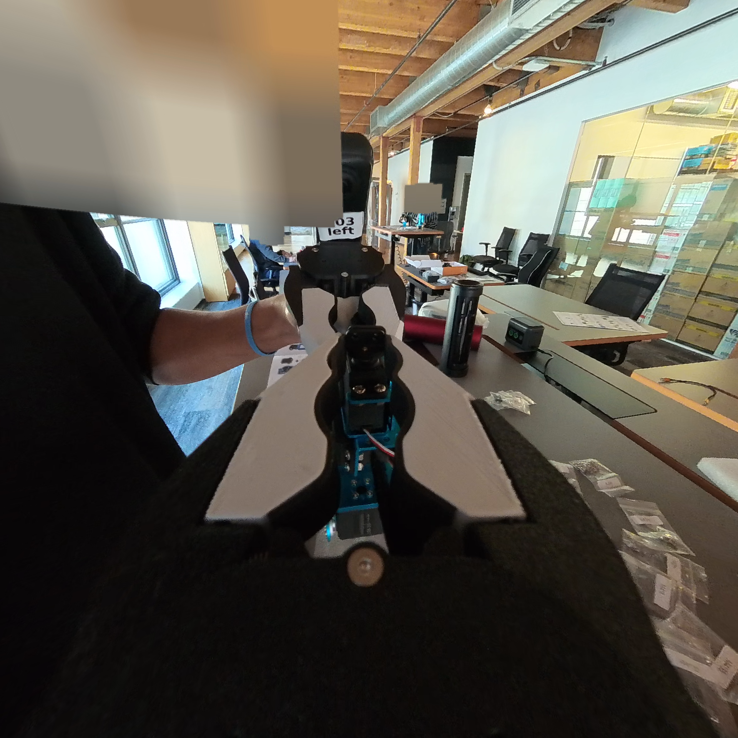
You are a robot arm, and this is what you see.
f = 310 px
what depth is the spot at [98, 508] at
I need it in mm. 211
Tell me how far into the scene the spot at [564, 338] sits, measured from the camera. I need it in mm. 1645
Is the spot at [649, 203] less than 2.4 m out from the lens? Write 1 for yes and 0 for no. 0
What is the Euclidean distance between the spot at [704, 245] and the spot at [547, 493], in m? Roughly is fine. 4.86
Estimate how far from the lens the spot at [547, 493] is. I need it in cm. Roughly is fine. 7
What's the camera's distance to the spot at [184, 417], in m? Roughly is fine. 2.26
